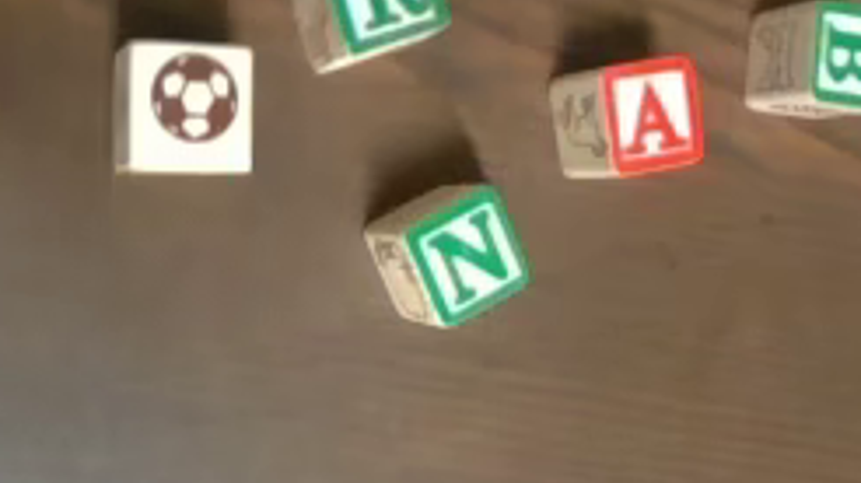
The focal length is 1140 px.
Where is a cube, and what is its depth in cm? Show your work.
Position in the image: (446, 243)
Opposite edges: (385, 285), (513, 228)
Size in pixels = sqrt((513 - 385)^2 + (285 - 228)^2) = 140 px
Real size ≈ 3.8 cm
Distance from the camera = focal length * real size / size in pixels = 1140 * 3.8 / 140 = 30.9 cm
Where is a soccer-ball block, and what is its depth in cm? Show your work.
Position in the image: (180, 78)
Opposite edges: (117, 108), (250, 108)
Size in pixels = 250 - 117 = 133 px
Real size ≈ 3.2 cm
Distance from the camera = focal length * real size / size in pixels = 1140 * 3.2 / 133 = 27.4 cm
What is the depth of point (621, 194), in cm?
34.9
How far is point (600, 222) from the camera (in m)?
0.347
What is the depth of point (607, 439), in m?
0.353
